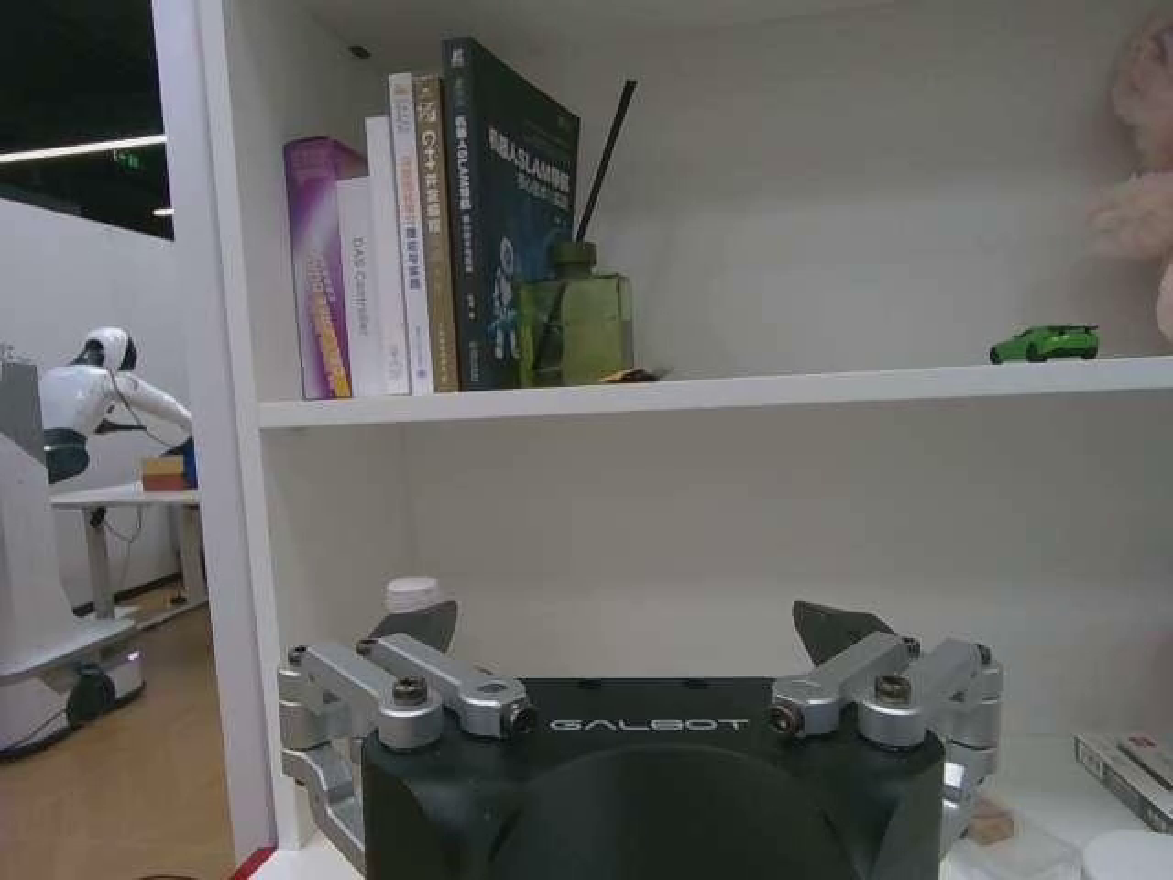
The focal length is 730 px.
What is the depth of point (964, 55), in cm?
62.4
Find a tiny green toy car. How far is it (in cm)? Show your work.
Pixel: (1043, 341)
Opposite edges: (991, 346), (1097, 341)
Size in pixels = √((1097 − 991)² + (346 − 341)²) = 106 px
Actual size ≈ 6.7 cm
Depth = focal length × actual size ÷ size in pixels = 730 × 6.7 ÷ 106 = 46.1 cm
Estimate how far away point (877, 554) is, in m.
0.681
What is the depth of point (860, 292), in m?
0.661
